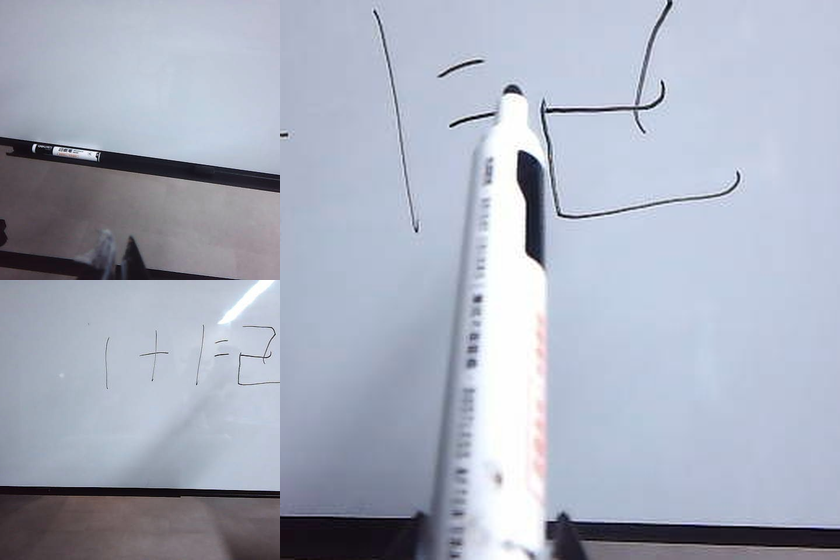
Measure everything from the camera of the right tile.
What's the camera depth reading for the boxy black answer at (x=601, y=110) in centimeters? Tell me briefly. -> Around 38.3 cm.
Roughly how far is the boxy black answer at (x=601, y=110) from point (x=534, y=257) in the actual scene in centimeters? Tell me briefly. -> About 27.3 cm apart.
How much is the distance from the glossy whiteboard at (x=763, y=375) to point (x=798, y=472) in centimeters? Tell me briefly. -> 7.7 cm
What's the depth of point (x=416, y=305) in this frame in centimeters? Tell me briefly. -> Estimated at 46.6 cm.
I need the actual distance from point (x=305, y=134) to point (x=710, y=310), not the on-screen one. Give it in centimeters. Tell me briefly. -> It's about 25.6 cm.
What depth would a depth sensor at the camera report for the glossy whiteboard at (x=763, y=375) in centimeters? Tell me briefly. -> Roughly 44.5 cm from the viewpoint.
